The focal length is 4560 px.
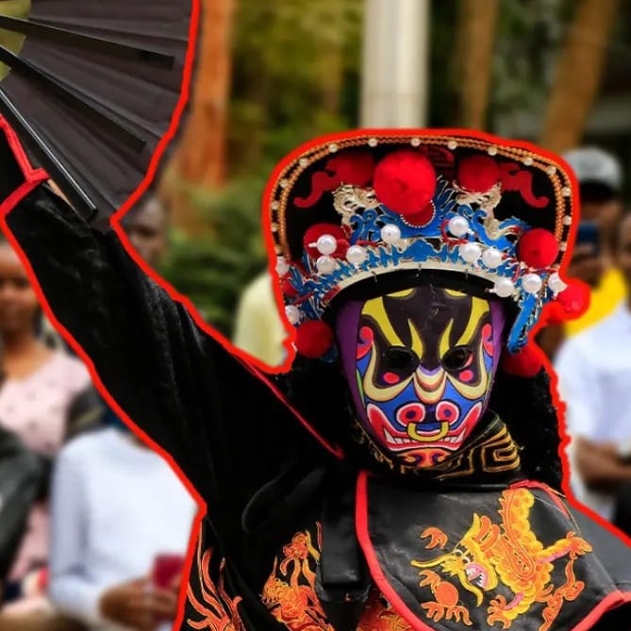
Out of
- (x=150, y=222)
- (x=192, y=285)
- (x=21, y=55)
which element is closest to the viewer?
(x=21, y=55)

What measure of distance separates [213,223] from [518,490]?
53.8 feet

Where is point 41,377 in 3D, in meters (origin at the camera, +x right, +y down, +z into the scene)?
(-0.82, 0.19, 13.64)

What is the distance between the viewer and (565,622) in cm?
744

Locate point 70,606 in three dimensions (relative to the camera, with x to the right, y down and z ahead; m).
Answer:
(-0.68, 0.80, 12.58)

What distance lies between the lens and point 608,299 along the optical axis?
14753 mm

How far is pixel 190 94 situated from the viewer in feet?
25.2

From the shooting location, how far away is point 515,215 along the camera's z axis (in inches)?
303

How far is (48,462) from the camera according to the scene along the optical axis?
42.8ft

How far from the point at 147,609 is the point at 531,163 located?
15.7 ft

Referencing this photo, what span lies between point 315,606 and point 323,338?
49 centimetres

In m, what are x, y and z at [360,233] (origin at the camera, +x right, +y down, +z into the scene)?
(0.08, -0.14, 7.56)

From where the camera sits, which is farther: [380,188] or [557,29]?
[557,29]

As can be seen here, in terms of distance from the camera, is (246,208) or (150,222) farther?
(246,208)

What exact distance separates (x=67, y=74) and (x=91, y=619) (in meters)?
5.43

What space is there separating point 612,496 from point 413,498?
17.7ft

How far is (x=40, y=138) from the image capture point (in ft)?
23.5

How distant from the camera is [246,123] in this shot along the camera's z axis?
1044 inches

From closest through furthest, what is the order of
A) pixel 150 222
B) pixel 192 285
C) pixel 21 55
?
pixel 21 55 < pixel 150 222 < pixel 192 285

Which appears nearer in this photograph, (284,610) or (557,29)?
(284,610)

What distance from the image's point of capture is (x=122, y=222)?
13283mm

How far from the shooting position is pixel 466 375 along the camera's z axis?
7489 millimetres

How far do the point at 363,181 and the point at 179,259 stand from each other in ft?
53.4
